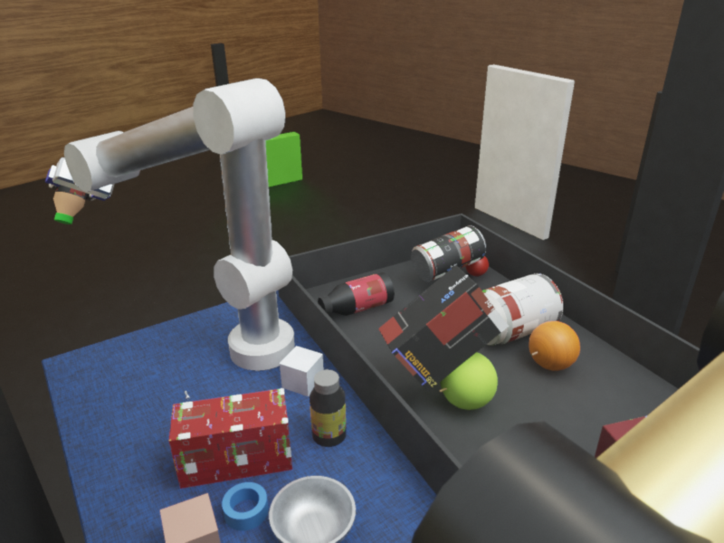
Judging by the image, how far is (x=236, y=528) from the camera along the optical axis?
1.995ft

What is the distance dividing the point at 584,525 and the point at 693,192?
1.773 metres

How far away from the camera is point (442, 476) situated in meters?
0.620

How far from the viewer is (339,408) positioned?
68.8 cm

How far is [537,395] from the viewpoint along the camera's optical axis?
0.783 meters

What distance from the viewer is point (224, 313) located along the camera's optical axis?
3.204 ft

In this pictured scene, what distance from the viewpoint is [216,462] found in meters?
0.648

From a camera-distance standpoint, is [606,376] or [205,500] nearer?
[205,500]

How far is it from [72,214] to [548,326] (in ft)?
2.893

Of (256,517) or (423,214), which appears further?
(423,214)

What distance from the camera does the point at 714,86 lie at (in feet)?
5.081

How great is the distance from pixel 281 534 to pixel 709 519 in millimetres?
484

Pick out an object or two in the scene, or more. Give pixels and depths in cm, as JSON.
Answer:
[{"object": "box", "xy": [442, 328], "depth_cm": 69.9}, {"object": "can", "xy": [448, 252], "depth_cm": 97.6}, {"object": "cube", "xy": [300, 370], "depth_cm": 77.4}]

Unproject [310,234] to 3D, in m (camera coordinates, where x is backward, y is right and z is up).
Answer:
(-2.757, -0.247, 0.177)

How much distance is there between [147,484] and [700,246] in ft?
5.485

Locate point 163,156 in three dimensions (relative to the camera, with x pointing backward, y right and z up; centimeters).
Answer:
(-77.2, -26.9, 15.6)

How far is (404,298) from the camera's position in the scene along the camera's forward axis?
1.008m

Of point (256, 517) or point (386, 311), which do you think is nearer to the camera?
point (256, 517)
